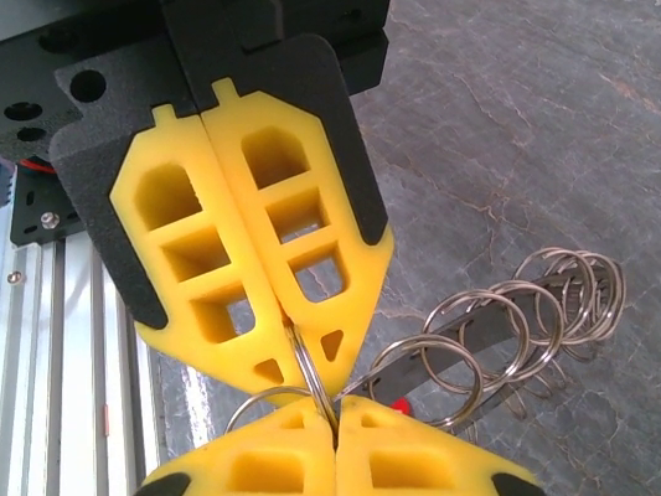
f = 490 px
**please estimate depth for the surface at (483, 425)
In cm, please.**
~26.0 cm

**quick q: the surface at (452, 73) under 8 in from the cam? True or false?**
False

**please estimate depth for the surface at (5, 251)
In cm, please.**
~38.4 cm

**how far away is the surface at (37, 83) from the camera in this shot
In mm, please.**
~91 mm

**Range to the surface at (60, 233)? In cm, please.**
~38.1 cm

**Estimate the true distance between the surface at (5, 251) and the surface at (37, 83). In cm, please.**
~35.6 cm

